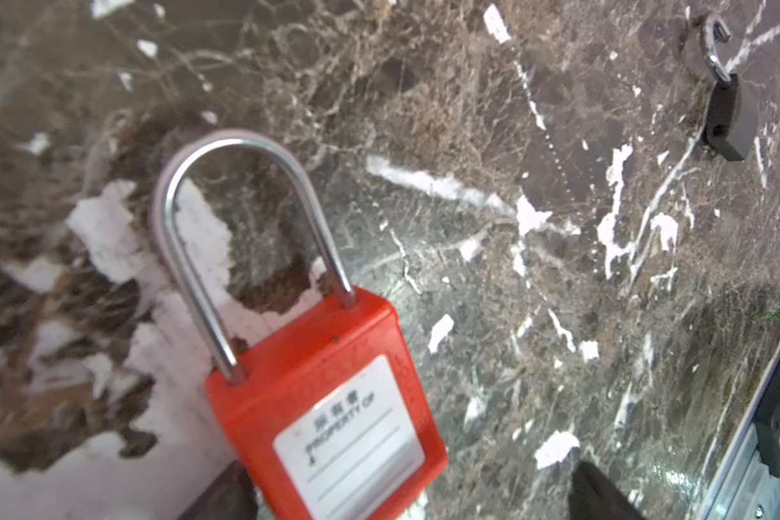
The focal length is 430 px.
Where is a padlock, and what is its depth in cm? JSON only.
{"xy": [319, 405], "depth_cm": 8.4}
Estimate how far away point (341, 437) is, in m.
0.09
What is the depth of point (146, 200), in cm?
8.1
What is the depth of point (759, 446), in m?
0.32
